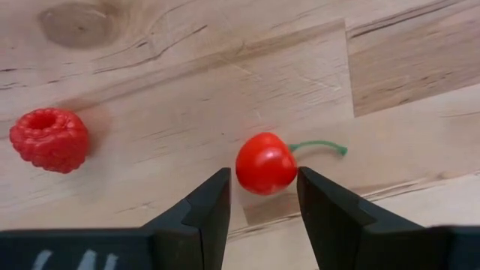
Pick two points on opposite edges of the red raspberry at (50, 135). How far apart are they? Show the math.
Real size ≈ 2.3 cm
Edges: (42, 168), (57, 108)
Size in the image = √((57 − 42)² + (168 − 108)²) = 62 px
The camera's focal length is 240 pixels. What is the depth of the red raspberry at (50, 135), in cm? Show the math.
Depth = focal length × real size / size in the image = 240 × 2.3 / 62 = 8.9 cm
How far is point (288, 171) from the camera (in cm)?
10.6
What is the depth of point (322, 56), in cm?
10.4
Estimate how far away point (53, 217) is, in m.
0.118
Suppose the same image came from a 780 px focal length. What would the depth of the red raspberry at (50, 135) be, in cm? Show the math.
Depth = focal length × real size / size in the image = 780 × 2.3 / 62 = 28.9 cm
